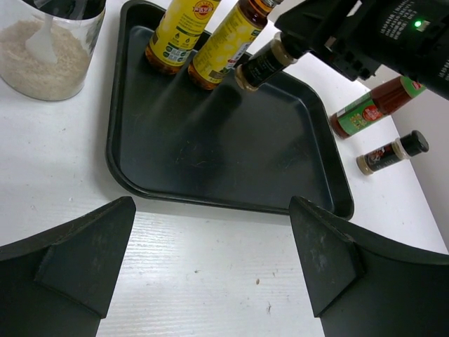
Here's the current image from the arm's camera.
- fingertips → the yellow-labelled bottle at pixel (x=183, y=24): 7.7 inches
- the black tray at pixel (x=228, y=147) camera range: 12.8 inches
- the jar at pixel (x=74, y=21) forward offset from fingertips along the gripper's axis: 3.8 inches
